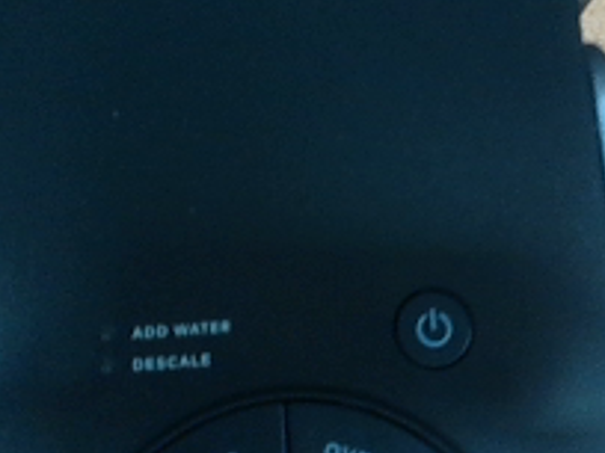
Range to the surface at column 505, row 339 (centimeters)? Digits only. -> 14.0
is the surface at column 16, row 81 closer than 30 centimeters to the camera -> Yes
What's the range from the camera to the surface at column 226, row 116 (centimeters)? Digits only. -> 14.7
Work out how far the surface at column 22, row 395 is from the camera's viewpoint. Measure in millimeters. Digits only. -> 139
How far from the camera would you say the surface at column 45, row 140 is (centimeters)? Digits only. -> 14.7
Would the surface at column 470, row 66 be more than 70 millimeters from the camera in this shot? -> Yes
